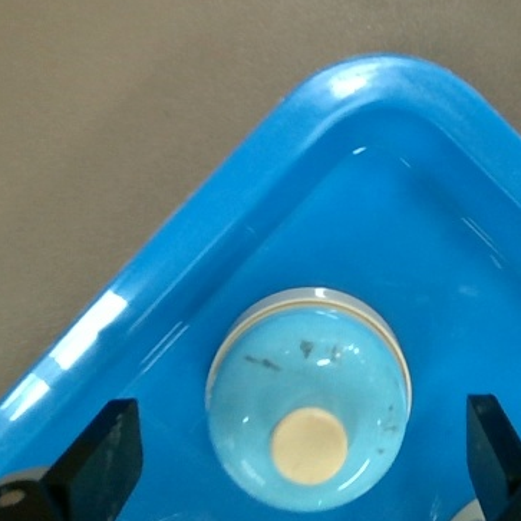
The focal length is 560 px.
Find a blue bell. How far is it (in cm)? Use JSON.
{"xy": [309, 399], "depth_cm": 14.9}
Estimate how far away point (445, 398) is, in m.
0.19
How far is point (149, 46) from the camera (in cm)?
17.9
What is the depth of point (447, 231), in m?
0.18
